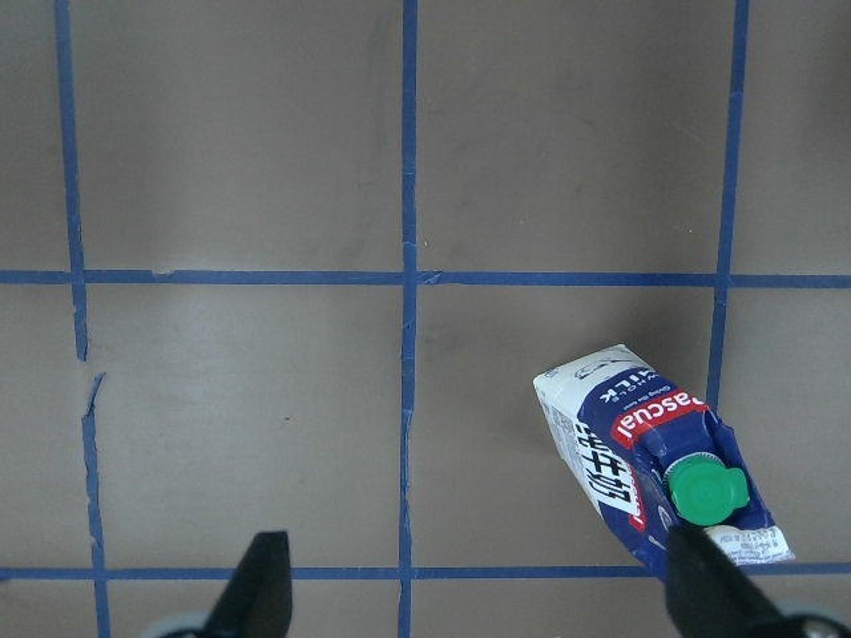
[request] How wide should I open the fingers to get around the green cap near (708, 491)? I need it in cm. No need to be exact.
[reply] My estimate is 4 centimeters.
